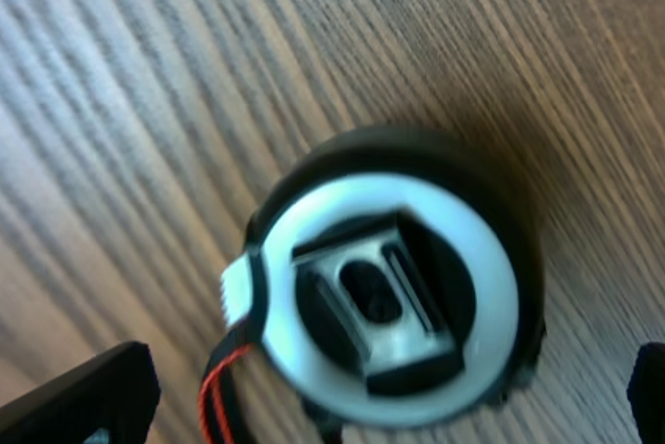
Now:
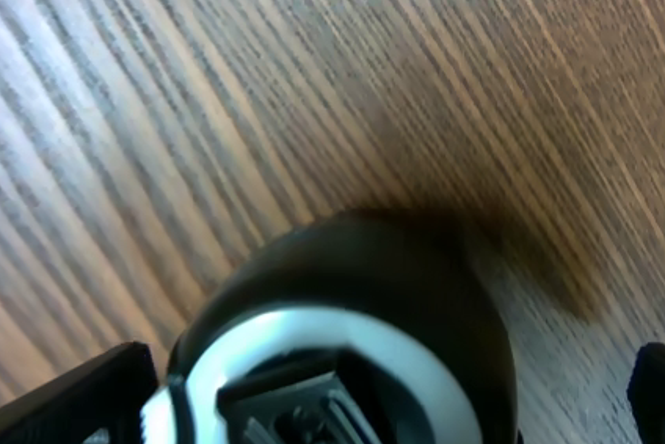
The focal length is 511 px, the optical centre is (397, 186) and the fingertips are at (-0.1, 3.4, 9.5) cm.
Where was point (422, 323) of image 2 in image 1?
[468, 191]
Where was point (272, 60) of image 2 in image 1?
out of view
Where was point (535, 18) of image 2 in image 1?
out of view
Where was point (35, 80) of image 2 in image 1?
[113, 7]
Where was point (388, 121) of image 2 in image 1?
[426, 41]
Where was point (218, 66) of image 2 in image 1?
out of view
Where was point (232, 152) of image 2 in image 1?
[287, 72]
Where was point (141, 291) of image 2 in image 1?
[202, 201]
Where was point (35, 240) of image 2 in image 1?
[108, 155]
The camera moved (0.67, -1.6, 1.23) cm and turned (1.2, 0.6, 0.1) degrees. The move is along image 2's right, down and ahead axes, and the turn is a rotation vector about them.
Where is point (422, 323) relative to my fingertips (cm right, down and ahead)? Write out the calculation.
In image 1: (468, 191)
Lens distortion: small
Corrected for the turn = (468, 191) rotated by (-1.2, -0.6, -0.1) degrees = (463, 202)
Disparity in y = 202 - 323 = -121 px
Pixels from centre = 202 - 186 = 16 px
Depth = (focal length * move down - pixels from centre * move ahead) / disparity = (511 * (-1.6) - 16 * 1.23) / (-121) = (-817.6 - 19.68) / (-121) = -837.28 / (-121) = 6.9 cm
Right of the camera = (x - centre x) * depth / focal length = (422 - 397) * 6.9 / 511 = 0.3 cm
Down from the camera = (y - centre y) * depth / focal length = (323 - 186) * 6.9 / 511 = 1.8 cm
From the fingertips = (right, down, depth) - fingertips = (0.3, 1.8, 6.9) - (-0.1, 3.4, 9.5) = (0.4, -1.6, -2.6) cm
Between the fingers? no
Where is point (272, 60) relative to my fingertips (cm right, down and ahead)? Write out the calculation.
In image 1: out of view, so can't triangulate
Estimated depth: about 9.4 cm
Right of the camera = (x - centre x) * depth / focal length = (272 - 397) * 9.4 / 511 = -2.3 cm
Down from the camera = (y - centre y) * depth / focal length = (60 - 186) * 9.4 / 511 = -2.3 cm
From the fingertips = (right, down, depth) - fingertips = (-2.3, -2.3, 9.4) - (-0.1, 3.4, 9.5) = (-2.2, -5.7, -0.1) cm
Between the fingers? no
